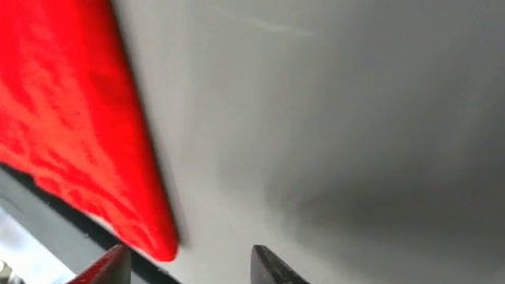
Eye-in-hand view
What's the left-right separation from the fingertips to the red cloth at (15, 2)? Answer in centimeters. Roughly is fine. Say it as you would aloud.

seven centimetres left

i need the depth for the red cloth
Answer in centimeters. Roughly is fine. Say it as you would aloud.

sixteen centimetres

